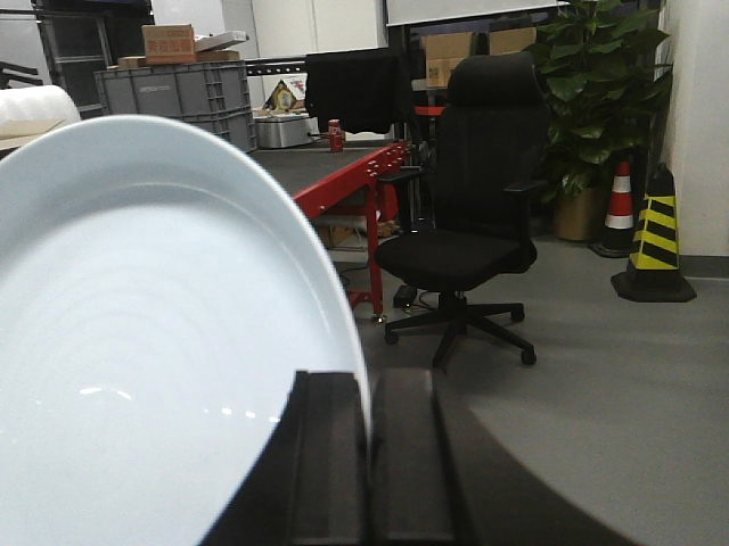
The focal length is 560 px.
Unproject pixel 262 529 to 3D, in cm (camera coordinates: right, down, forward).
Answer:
(-1.3, 3.5, 7.1)

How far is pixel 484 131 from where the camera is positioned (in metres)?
2.21

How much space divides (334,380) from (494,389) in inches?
79.21

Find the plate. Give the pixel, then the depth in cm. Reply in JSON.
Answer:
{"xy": [149, 342], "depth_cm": 17.1}

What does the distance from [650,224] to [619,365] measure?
72.0 cm

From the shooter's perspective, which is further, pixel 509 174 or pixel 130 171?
pixel 509 174

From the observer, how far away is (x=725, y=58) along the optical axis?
91.29 inches

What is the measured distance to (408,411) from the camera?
10.0cm

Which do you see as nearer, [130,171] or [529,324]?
[130,171]

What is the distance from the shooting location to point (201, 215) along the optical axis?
17.5cm

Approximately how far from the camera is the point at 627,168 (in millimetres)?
2815

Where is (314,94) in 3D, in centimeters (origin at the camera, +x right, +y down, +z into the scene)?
(-22.4, -72.2, 255.4)

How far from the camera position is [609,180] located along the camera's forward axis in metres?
2.94

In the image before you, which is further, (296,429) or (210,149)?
(210,149)

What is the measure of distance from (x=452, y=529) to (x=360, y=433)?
0.02 meters

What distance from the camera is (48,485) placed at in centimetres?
16.8

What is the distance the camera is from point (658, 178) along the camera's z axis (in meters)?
2.40

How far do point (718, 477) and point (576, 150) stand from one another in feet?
5.74
